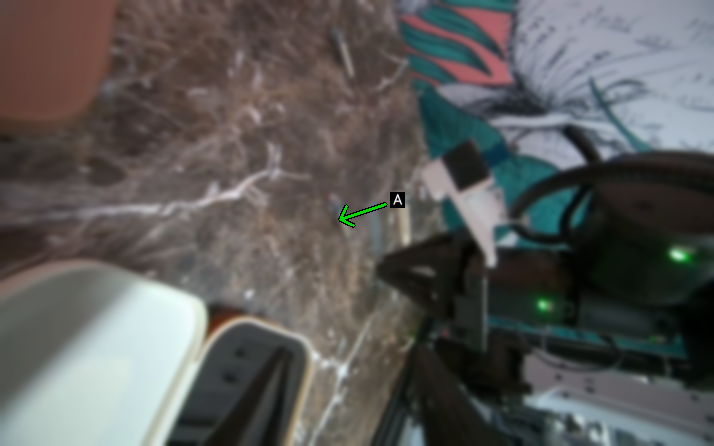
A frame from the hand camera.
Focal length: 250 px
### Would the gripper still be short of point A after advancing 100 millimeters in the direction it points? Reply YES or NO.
YES.

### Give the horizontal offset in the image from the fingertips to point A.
12 millimeters left.

